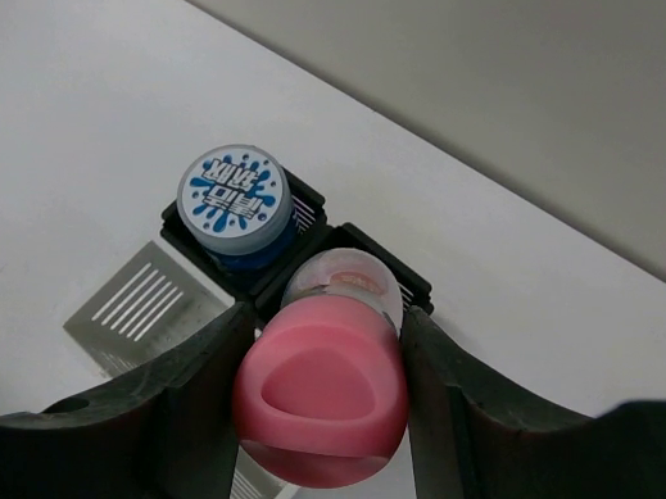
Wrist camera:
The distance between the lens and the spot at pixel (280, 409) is 0.106 metres.
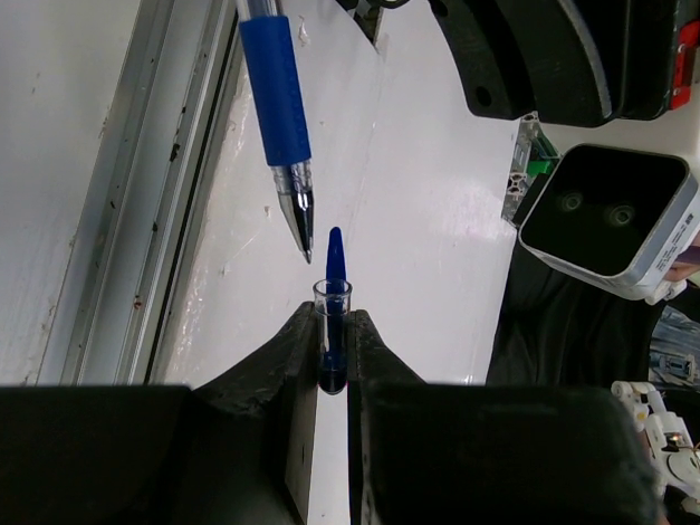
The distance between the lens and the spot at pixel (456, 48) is 0.138 metres.
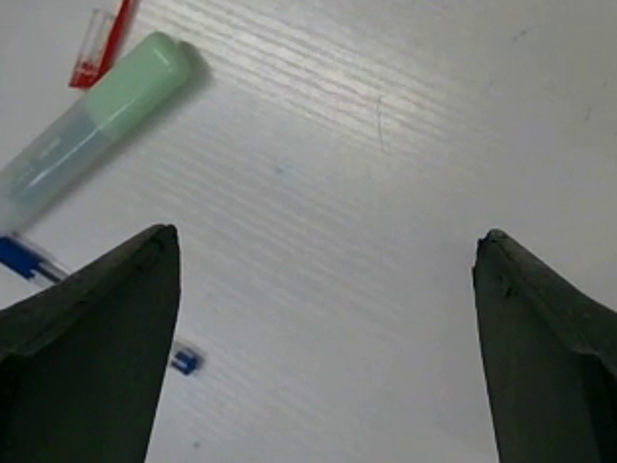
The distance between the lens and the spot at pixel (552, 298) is 0.104 metres.
